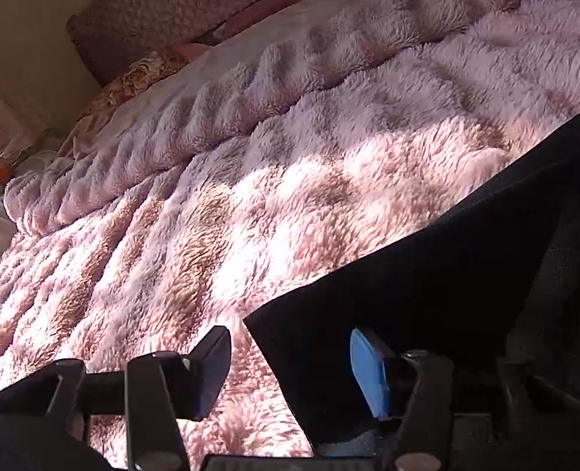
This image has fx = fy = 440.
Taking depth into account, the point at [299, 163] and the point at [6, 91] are 50.9 in apart.
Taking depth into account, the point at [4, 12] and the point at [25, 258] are 46.8 in apart.
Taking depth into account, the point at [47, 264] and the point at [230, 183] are 15.8 in apart.
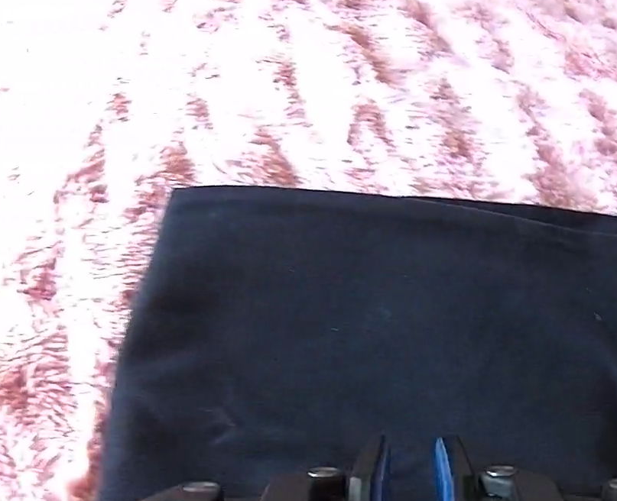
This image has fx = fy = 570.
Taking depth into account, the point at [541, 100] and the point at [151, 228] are 11.8 in apart.
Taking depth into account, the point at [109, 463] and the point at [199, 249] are 4.6 in apart.
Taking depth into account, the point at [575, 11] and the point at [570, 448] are 20.6 in apart.
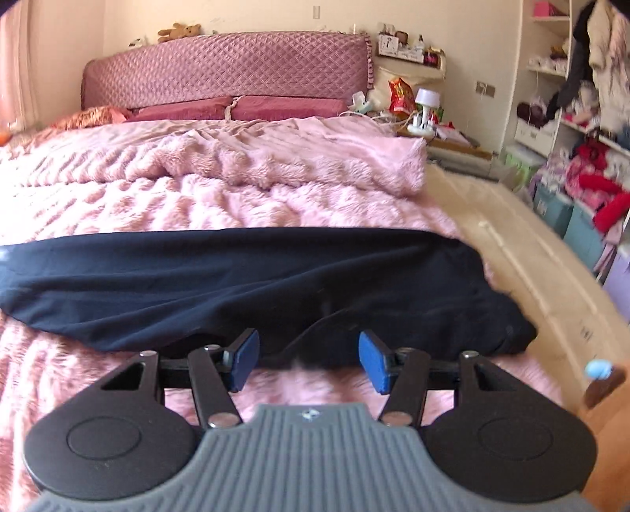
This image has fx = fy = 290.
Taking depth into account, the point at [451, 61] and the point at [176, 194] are 78.9 in apart.
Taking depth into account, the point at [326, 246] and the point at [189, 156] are 15.7 in apart.
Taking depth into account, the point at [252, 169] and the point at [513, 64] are 88.5 in apart.
